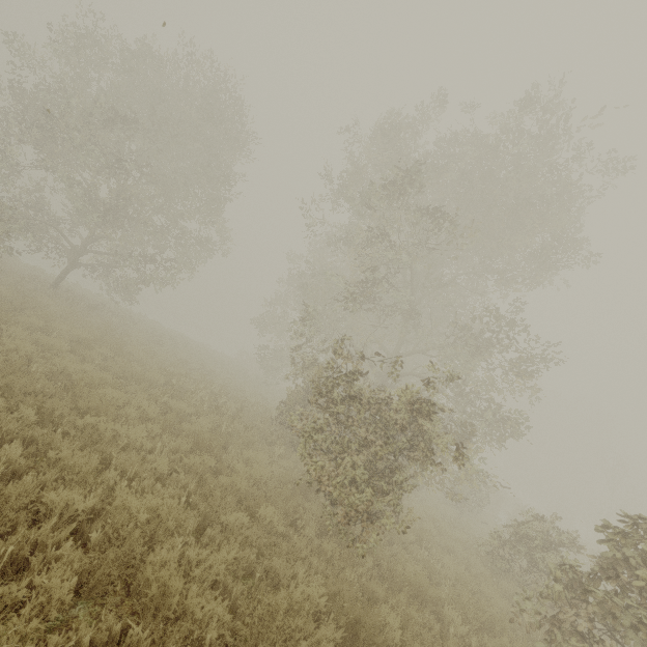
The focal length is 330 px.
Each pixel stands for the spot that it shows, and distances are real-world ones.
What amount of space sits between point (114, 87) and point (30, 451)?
19060 mm

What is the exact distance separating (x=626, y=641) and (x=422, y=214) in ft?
33.1

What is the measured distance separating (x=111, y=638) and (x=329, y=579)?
2.98 m

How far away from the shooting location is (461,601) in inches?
239

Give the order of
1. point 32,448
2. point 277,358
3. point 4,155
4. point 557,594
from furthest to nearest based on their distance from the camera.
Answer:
point 277,358 → point 4,155 → point 557,594 → point 32,448

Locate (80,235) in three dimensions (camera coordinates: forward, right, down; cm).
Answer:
(1895, -1380, -495)

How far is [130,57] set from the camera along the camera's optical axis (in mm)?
16458

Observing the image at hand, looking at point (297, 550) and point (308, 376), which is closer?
point (297, 550)

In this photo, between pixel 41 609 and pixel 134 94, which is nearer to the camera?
pixel 41 609

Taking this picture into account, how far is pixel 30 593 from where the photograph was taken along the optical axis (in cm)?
290

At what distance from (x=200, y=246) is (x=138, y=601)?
2037 cm

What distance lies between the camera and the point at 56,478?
14.8 feet

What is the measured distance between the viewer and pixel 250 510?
586 centimetres

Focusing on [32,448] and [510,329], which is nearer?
[32,448]

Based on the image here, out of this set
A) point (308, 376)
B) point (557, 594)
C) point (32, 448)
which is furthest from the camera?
point (308, 376)

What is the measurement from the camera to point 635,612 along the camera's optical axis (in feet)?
16.0

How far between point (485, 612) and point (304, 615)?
449cm

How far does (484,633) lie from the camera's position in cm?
599

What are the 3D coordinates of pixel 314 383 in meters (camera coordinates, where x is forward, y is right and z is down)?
(7.18, -0.19, 1.30)

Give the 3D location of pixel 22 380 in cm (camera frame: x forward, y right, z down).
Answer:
(578, -523, 99)

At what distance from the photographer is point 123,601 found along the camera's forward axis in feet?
11.3

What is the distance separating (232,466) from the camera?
7.68m
